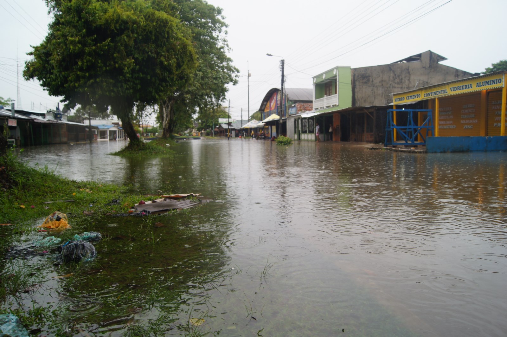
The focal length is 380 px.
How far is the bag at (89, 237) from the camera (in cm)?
226.5
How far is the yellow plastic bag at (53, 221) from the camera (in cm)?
259.5
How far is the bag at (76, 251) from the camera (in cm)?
191.7
